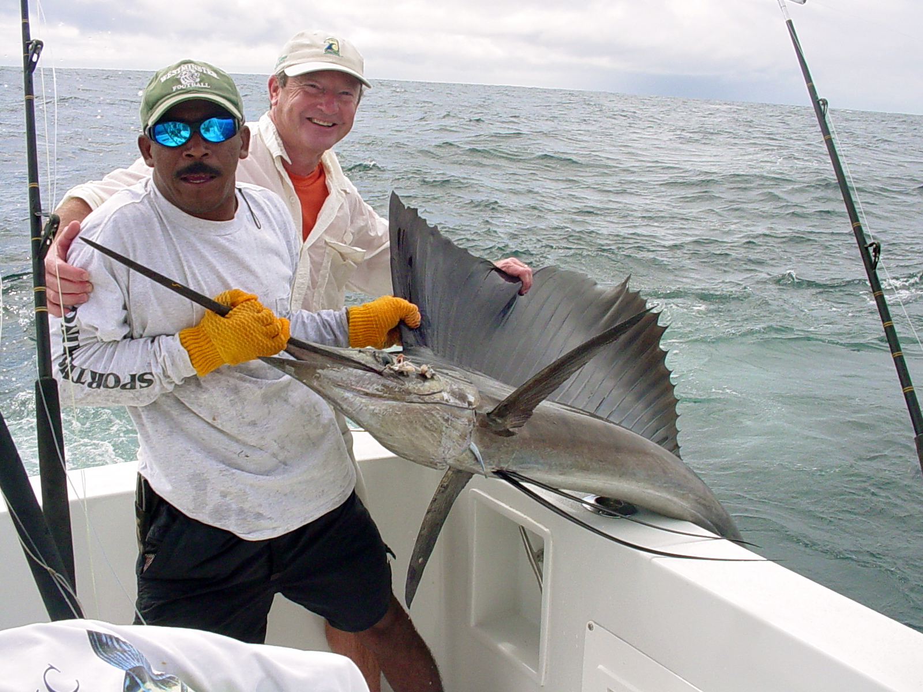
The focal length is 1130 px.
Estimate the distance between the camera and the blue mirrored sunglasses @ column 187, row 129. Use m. Maybe 1.83 metres.
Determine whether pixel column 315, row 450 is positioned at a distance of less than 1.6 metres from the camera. No.
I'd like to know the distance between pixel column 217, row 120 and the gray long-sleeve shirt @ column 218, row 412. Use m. Looks like 0.49 metres.
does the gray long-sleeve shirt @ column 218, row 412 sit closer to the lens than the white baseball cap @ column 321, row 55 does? Yes.
